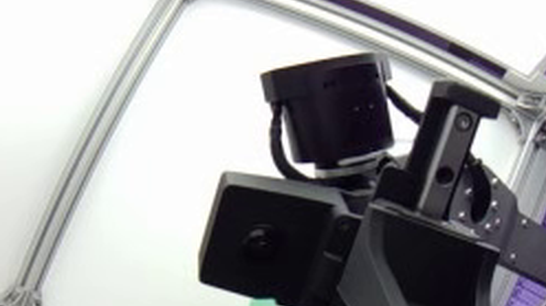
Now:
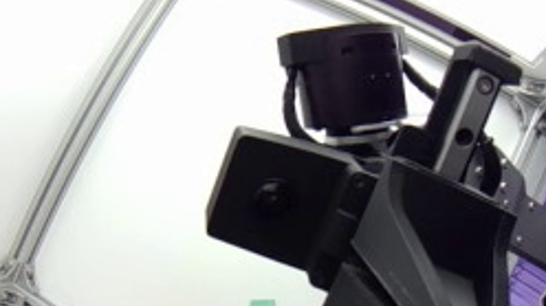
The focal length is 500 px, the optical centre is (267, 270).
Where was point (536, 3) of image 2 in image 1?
[531, 17]
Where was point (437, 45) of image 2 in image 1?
[432, 61]
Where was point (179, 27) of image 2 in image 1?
[177, 52]
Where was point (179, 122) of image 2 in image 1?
[180, 147]
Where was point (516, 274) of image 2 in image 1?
[520, 281]
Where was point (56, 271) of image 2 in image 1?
[63, 298]
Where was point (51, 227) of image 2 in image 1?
[57, 254]
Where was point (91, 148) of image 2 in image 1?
[94, 175]
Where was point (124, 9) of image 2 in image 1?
[122, 36]
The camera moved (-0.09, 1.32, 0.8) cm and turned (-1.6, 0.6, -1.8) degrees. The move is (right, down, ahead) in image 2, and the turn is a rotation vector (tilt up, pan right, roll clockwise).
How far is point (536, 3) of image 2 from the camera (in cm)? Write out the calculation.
In image 1: (531, 17)
Lens distortion: too large to triangulate
Depth by eye ≈ 54.3 cm
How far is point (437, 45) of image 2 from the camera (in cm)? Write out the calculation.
In image 1: (432, 61)
Lens distortion: too large to triangulate
Depth by eye ≈ 75.6 cm
